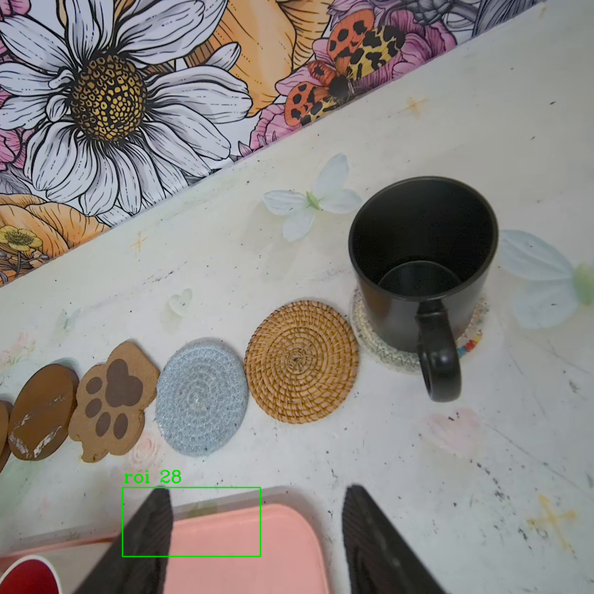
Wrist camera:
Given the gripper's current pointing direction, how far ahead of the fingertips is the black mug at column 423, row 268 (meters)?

about 0.197 meters

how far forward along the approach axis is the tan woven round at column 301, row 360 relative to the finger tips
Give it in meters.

about 0.191 meters

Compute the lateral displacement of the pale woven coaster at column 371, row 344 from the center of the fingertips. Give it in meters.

right 0.100 meters

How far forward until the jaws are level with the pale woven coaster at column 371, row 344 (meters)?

about 0.178 meters

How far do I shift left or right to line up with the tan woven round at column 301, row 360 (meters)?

right 0.044 meters

